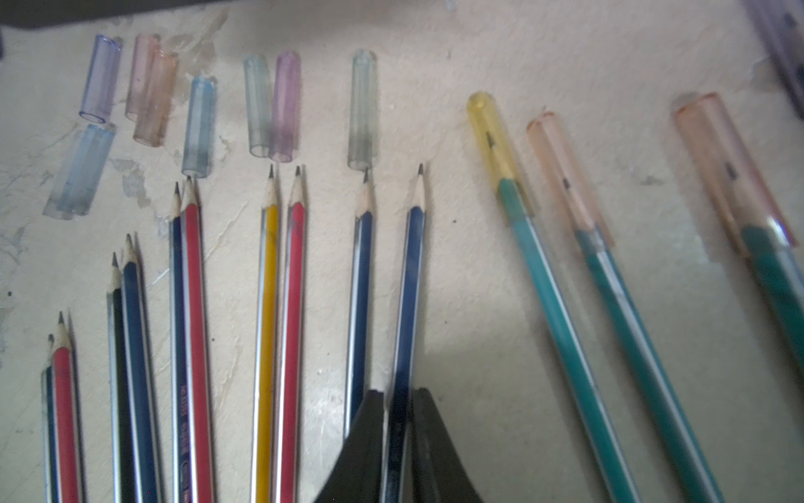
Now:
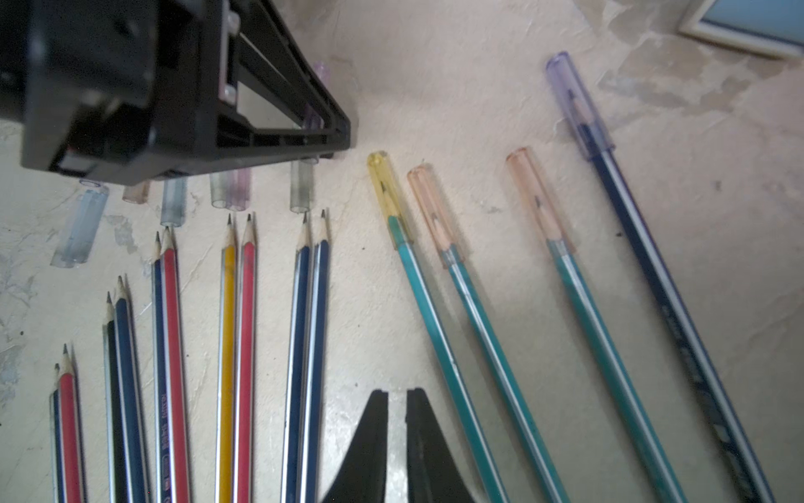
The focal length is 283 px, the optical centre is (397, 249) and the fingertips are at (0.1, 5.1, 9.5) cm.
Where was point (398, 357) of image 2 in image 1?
[501, 368]
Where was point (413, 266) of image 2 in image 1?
[536, 249]
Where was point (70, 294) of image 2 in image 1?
[68, 252]
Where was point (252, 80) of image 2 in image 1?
out of view
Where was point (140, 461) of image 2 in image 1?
[151, 463]
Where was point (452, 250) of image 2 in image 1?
[598, 232]
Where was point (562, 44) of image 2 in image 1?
out of view
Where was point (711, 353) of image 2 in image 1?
out of view
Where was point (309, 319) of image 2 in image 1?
[373, 307]
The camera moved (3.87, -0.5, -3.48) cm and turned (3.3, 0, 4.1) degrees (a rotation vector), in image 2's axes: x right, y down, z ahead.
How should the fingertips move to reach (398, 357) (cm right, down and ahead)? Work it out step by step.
In image 1: (501, 368)
Lens distortion: small
Corrected for the turn = (501, 368) rotated by (-3.3, 0, -4.1) degrees = (513, 380)
Parallax in x = 513 − 398 = 115 px
Pixels from centre = 513 − 397 = 116 px
Depth = (focal length × move right − pixels from centre × move ahead) ÷ parallax = (283 × 3.87 − 116 × (-3.48)) ÷ 115 = (1095.21 − (-403.68)) ÷ 115 = 1498.89 ÷ 115 = 13.0 cm
Right of the camera ≈ 0.0 cm
Down from the camera ≈ 4.6 cm
Offset = (right, down, depth) − fingertips = (0.0, 4.6, 13.0) − (0.1, 5.1, 9.5) = (-0.1, -0.5, 3.5) cm
Between the fingers? no
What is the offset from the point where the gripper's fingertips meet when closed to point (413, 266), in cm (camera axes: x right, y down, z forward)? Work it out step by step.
In image 1: (536, 249)
Lens distortion: small
Corrected for the turn = (536, 249) rotated by (-3.3, 0, -4.1) degrees = (536, 255)
Parallax in x = 536 − 413 = 123 px
Pixels from centre = 536 − 397 = 139 px
Depth = (focal length × move right − pixels from centre × move ahead) ÷ parallax = (283 × 3.87 − 139 × (-3.48)) ÷ 123 = (1095.21 − (-483.72)) ÷ 123 = 1578.93 ÷ 123 = 12.8 cm
Right of the camera = (x − centre x) × depth ÷ focal length = (413 − 397) × 12.8 ÷ 283 = 0.7 cm
Down from the camera = (y − centre y) × depth ÷ focal length = (266 − 249) × 12.8 ÷ 283 = 0.8 cm
Offset = (right, down, depth) − fingertips = (0.7, 0.8, 12.8) − (0.1, 5.1, 9.5) = (0.6, -4.3, 3.3) cm
Between the fingers? no
